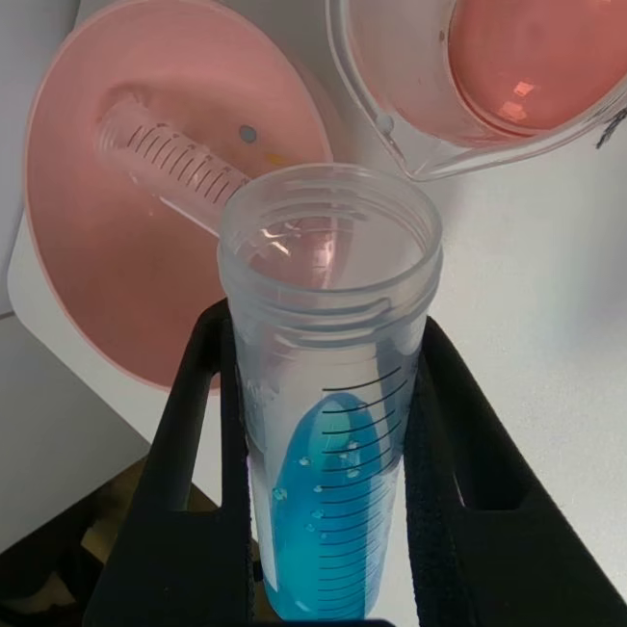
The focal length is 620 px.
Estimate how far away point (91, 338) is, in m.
0.278
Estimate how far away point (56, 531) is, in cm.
87.8
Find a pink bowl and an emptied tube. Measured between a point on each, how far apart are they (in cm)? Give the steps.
Pink bowl: pixel (175, 49), depth: about 25.1 cm
Emptied tube: pixel (167, 162), depth: about 26.1 cm
Difference across the image: about 4.3 cm
Depth difference = 26.1 - 25.1 = 1.0 cm
Straight-line distance = sqrt(difference across the image^2 + depth difference^2) = sqrt(4.3^2 + 1.0^2) = 4.4 cm
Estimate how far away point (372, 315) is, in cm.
9.5
